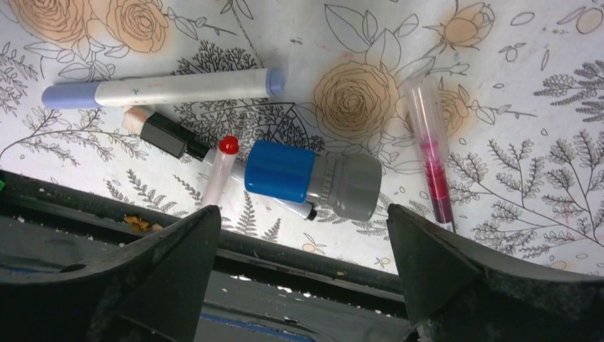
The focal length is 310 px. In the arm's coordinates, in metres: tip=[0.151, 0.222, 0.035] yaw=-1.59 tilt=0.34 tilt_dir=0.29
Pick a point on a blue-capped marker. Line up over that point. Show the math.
Blue-capped marker: pixel (256, 83)
Spot straight below the gripper: (304, 207)
Error right in the image ≈ -0.022 m
Error up in the image ≈ 0.057 m
Image right, in the arm's axes = (cos(yaw), sin(yaw)) = (cos(-1.59), sin(-1.59)) = (-0.019, -1.000)
Image up, in the arm's axes = (-sin(yaw), cos(yaw)) = (1.000, -0.019)
Move = error right × image right + error up × image up = -0.022 × (-0.019, -1.000) + 0.057 × (1.000, -0.019) = (0.057, 0.021) m
Target = tip + move = (0.151, 0.222) + (0.057, 0.021) = (0.208, 0.243) m
Length of the move = √(0.057² + 0.021²) = 0.061 m
Lined up before the move (within 0.02 m)? 0.061 ≥ 0.02, so no
